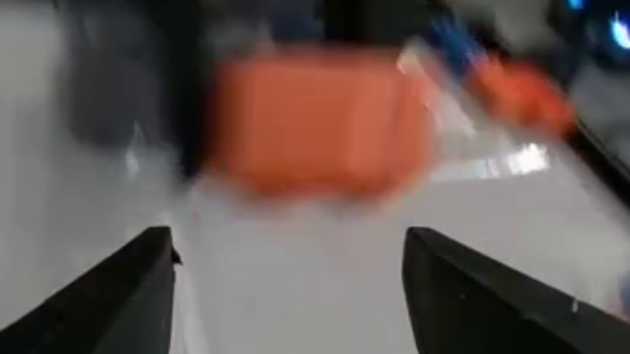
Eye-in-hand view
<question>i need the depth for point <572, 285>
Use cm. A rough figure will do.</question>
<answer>roughly 41 cm</answer>
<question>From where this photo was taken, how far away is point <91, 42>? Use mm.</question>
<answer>roughly 323 mm</answer>
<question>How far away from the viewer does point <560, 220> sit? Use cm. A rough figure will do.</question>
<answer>roughly 46 cm</answer>
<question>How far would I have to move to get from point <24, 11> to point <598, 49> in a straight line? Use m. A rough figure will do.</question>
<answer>roughly 2.72 m</answer>
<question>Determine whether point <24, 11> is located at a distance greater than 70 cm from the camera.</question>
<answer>no</answer>
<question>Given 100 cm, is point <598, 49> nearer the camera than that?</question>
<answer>no</answer>
